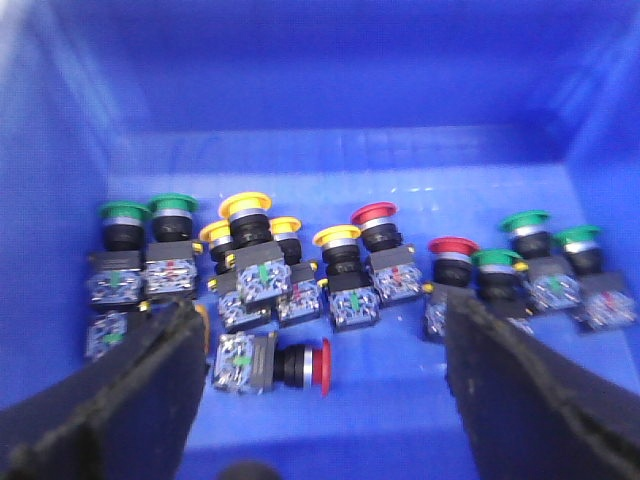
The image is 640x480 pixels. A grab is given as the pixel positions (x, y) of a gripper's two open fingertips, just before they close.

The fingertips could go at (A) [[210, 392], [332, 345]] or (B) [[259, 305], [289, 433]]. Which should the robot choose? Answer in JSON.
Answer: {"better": "A", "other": "blocked"}

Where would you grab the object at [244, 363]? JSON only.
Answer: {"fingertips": [[208, 361], [337, 370]]}

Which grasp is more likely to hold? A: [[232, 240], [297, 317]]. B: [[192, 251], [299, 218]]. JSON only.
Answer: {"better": "B", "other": "finger_hits_object"}

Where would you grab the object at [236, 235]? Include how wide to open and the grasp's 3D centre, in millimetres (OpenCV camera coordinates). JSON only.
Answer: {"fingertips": [[210, 265], [294, 244]], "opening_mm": 60, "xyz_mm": [-48, 27, 349]}

